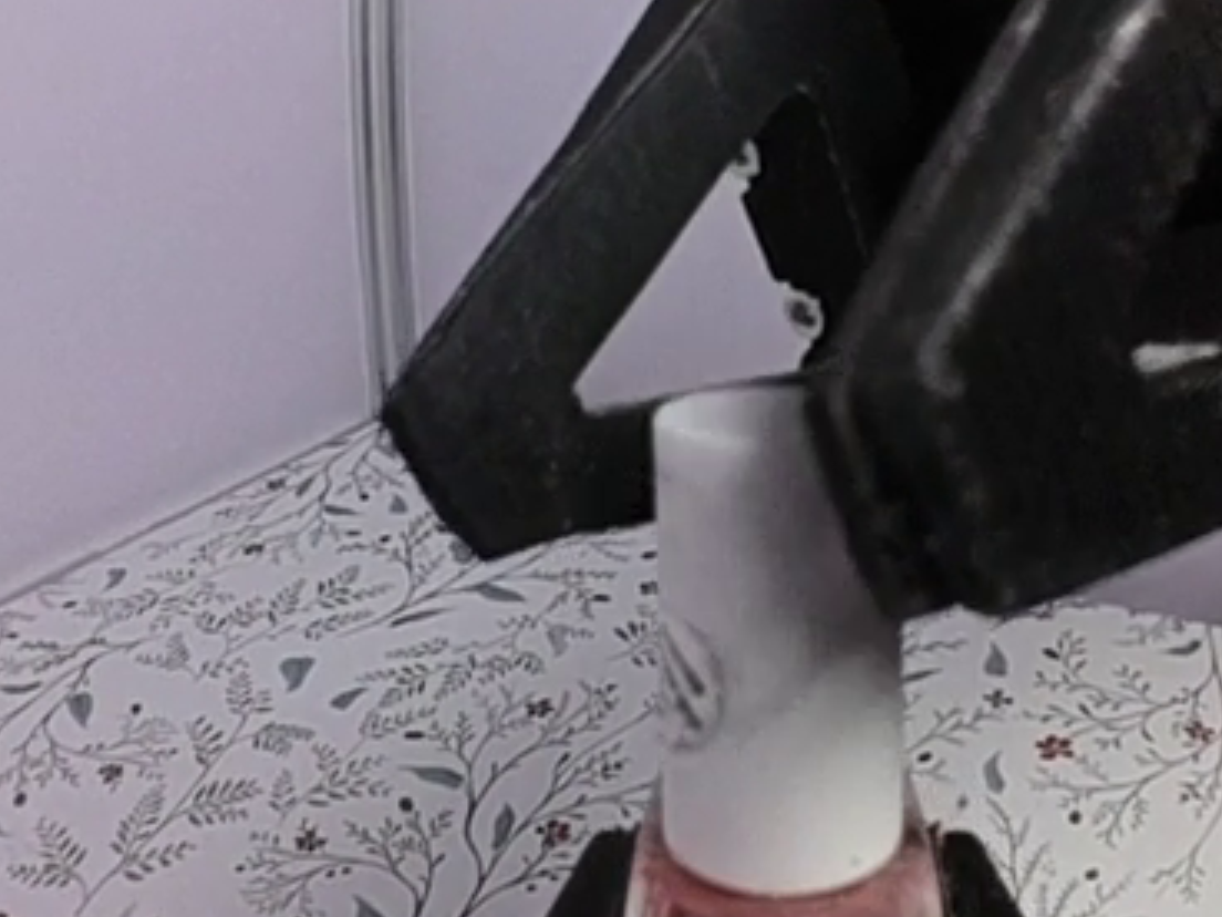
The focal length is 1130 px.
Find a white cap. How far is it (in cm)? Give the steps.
Location: (785, 802)
Opposite edges: (662, 641), (898, 637)
Apparent size = sqrt((898 - 662)**2 + (641 - 637)**2) = 236 px
Physical size ~ 1.4 cm
Distance = focal length * physical size / apparent size = 1130 * 1.4 / 236 = 6.7 cm
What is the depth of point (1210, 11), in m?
0.060
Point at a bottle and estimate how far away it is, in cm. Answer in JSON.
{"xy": [785, 912], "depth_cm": 6.5}
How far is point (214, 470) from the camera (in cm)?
73.2
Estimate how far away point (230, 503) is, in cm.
69.8
